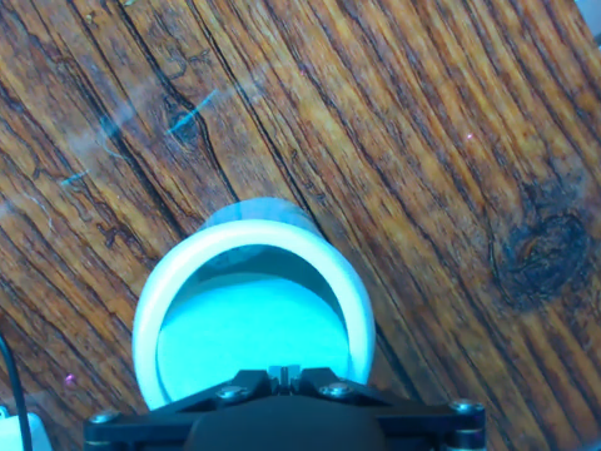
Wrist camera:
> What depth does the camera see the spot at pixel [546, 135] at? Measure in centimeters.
approx. 43.1 cm
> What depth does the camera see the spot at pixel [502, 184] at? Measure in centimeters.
approx. 44.0 cm
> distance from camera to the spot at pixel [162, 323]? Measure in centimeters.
approx. 28.6 cm
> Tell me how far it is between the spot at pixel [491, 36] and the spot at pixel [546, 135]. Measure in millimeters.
approx. 86 mm
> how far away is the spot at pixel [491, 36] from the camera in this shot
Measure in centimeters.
approx. 41.1 cm
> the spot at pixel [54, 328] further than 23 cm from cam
yes
